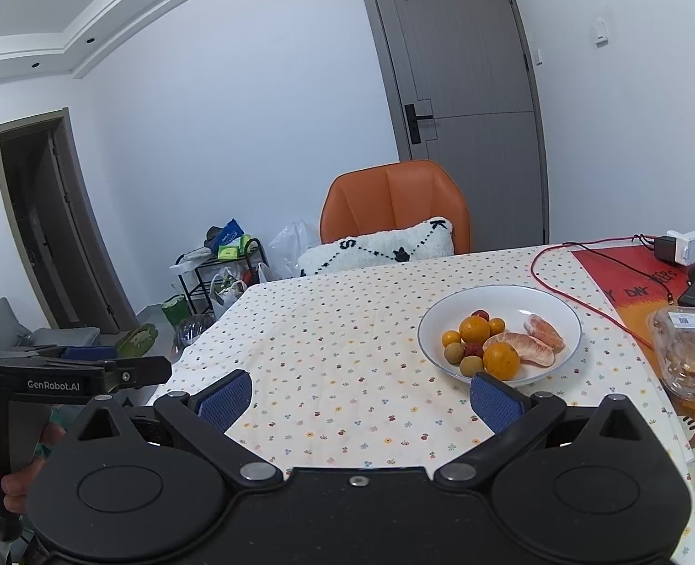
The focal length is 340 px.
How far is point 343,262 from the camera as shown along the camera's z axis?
0.998 m

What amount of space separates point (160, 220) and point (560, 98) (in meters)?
2.753

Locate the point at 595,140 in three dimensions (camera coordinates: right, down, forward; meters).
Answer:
(1.026, -0.604, 1.056)

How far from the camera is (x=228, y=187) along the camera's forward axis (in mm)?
2143

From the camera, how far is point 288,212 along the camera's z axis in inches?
84.64

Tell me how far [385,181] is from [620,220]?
3.085 ft

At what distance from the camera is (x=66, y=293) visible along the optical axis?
2595 mm

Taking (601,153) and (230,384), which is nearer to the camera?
(230,384)

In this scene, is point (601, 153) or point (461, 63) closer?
point (601, 153)

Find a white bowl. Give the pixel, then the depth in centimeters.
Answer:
(523,293), 43.7 centimeters

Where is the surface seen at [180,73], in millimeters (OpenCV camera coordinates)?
(-1154, -1434, 1817)

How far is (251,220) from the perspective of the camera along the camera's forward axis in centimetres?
221.8

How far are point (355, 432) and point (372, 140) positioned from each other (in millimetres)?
1826

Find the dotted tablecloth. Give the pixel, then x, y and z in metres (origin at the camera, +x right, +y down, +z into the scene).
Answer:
(349,336), at (0.003, 0.081, 0.507)

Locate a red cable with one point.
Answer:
(602, 314)

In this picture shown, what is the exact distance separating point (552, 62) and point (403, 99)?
0.865 meters

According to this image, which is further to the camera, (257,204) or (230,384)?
(257,204)

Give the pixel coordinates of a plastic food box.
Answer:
(686,350)

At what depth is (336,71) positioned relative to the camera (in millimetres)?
1716

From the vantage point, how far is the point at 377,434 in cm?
32.8

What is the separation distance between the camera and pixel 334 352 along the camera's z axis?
0.480 meters

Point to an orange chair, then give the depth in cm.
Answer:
[395, 204], 110.9 cm
